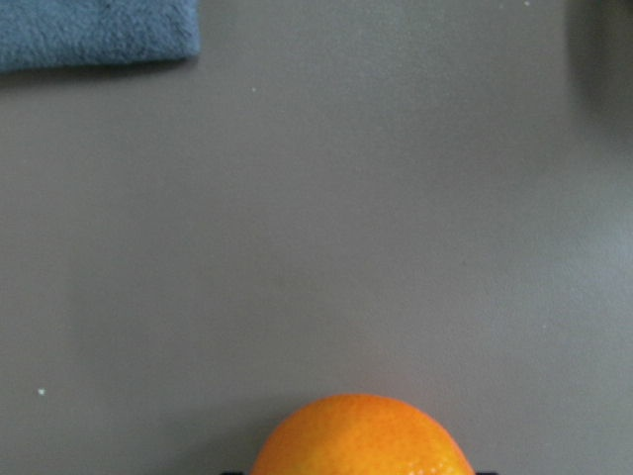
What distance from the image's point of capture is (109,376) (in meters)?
0.162

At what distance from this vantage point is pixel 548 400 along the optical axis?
16.3 cm

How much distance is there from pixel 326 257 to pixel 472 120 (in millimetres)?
72

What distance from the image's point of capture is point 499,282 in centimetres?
16.3

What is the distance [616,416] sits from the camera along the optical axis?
16.3 centimetres

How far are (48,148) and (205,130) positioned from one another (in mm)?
56

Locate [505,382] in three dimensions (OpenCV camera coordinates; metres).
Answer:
(0.067, 0.052, 0.163)

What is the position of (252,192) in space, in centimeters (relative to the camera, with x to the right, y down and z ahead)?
(-2.3, -1.6, 16.3)

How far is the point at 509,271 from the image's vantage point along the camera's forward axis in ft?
0.536

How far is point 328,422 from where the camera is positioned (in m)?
0.131

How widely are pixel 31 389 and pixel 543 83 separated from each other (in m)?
0.213

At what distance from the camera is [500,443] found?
0.162 metres

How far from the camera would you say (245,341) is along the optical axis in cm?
16.2

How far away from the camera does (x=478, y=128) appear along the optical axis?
0.164 metres

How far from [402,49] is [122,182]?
11.1 cm

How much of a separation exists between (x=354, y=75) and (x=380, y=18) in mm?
23

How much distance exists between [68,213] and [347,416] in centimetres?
11.8

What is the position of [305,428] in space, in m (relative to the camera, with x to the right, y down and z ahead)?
(-0.004, 0.056, 0.132)
